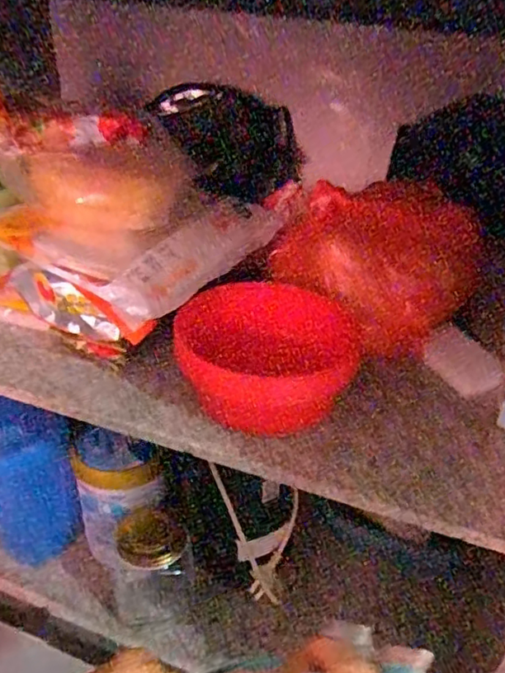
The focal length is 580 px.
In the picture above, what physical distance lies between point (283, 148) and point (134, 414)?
1.449 ft

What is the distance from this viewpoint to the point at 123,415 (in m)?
0.555

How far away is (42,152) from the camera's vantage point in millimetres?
619

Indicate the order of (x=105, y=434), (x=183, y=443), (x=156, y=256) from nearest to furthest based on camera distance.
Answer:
(x=183, y=443) → (x=156, y=256) → (x=105, y=434)

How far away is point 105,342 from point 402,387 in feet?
1.019

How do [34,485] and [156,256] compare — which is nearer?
[156,256]

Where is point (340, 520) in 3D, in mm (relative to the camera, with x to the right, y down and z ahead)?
(116, 241, 753)

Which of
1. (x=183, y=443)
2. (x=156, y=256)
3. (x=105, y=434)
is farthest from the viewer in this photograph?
(x=105, y=434)

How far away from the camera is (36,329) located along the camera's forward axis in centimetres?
67.2

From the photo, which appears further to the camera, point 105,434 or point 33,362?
point 105,434

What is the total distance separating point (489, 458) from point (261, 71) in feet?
2.005

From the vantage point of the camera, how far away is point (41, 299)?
62.6 centimetres

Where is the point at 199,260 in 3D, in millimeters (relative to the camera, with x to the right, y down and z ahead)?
(-55, -79, 617)

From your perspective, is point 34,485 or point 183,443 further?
point 34,485

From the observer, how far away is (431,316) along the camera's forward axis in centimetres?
65.0

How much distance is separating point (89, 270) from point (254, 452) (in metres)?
0.238

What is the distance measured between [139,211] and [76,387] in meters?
0.189

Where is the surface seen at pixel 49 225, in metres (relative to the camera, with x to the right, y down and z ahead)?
(-0.207, -0.113, 0.608)

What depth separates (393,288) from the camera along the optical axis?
655 mm

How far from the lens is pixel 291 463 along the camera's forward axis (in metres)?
0.507

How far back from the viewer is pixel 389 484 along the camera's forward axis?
485mm

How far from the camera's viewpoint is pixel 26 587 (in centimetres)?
81.2

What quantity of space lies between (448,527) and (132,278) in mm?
363
